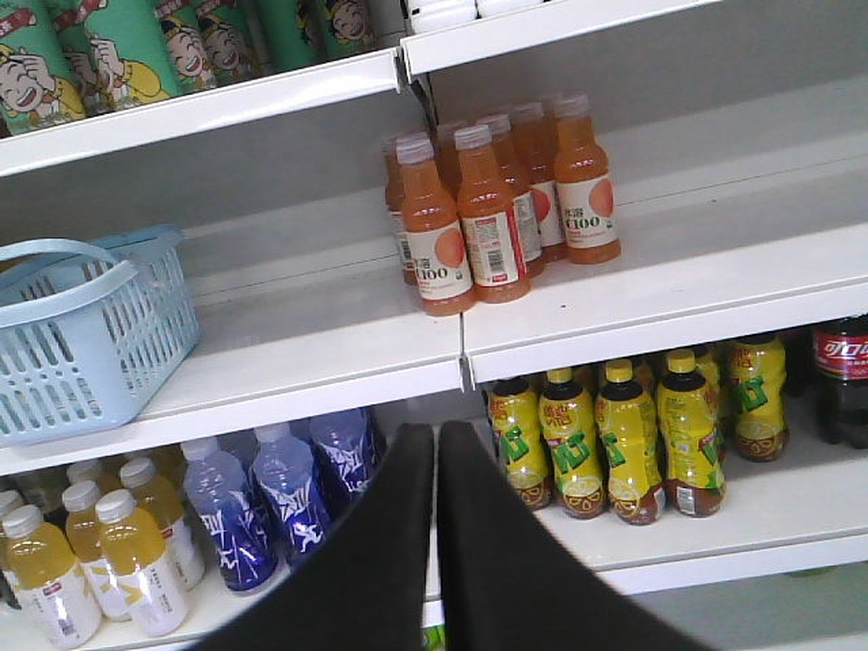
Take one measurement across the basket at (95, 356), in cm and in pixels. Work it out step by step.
Physical size ≈ 18.8 cm
Opposite edges: (83, 242), (104, 428)
Size in pixels = sqrt((104 - 83)^2 + (428 - 242)^2) = 187 px
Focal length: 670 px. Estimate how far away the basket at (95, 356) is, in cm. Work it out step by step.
Distance from the camera = focal length * physical size / size in pixels = 670 * 18.8 / 187 = 67.4 cm
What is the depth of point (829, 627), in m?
0.91
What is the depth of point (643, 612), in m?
0.06
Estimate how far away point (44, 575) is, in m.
0.80
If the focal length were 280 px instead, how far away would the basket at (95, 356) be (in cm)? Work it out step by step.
Distance from the camera = focal length * physical size / size in pixels = 280 * 18.8 / 187 = 28.1 cm
